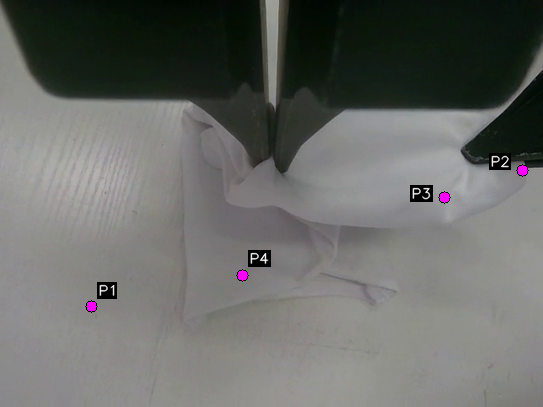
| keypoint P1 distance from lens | 23.3 centimetres |
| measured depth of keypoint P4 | 26.9 centimetres |
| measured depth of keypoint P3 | 19.6 centimetres |
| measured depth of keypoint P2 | 18.5 centimetres |
